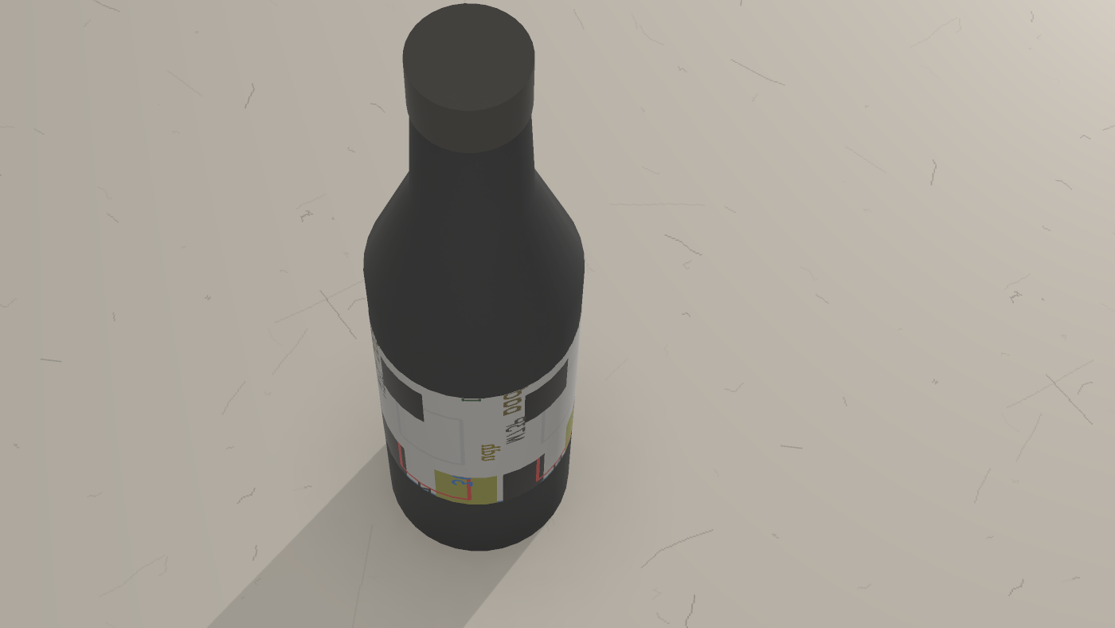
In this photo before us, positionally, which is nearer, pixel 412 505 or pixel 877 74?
pixel 412 505

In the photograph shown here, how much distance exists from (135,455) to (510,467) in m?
0.145

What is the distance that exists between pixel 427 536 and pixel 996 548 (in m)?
0.189

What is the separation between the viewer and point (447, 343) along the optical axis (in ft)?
1.581

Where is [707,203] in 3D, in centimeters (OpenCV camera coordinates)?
(5.5, -4.0, 67.3)

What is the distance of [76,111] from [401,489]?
0.675 feet

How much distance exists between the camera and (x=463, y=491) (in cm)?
56.3

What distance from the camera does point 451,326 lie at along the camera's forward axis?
477 millimetres

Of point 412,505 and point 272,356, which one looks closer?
point 412,505

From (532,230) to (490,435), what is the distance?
0.275 ft

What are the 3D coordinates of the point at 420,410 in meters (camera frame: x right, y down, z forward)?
(-0.039, 0.027, 0.522)

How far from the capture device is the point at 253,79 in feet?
2.276

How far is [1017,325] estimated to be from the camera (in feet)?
2.139

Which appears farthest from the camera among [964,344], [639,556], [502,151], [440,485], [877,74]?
[877,74]

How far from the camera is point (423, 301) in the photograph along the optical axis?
0.475 metres

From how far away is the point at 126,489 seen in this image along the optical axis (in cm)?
61.3

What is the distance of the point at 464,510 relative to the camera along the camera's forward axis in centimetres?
57.6
